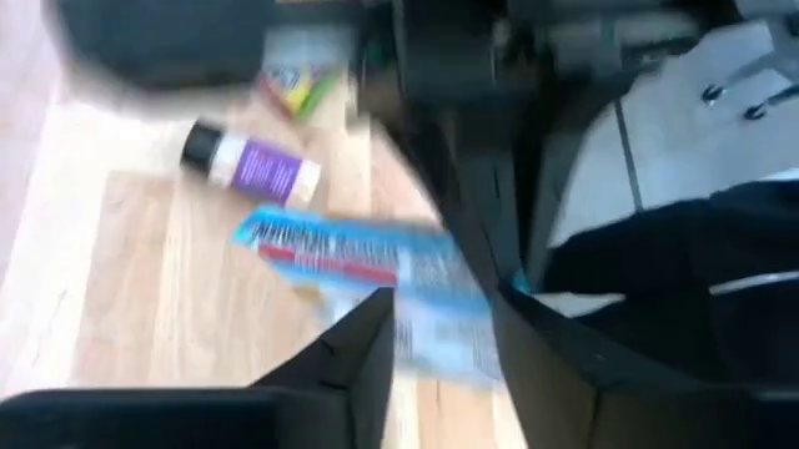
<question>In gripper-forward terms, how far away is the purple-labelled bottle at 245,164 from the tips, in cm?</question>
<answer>24.3 centimeters</answer>
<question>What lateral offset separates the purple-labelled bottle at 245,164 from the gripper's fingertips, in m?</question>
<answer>Left: 0.145 meters</answer>
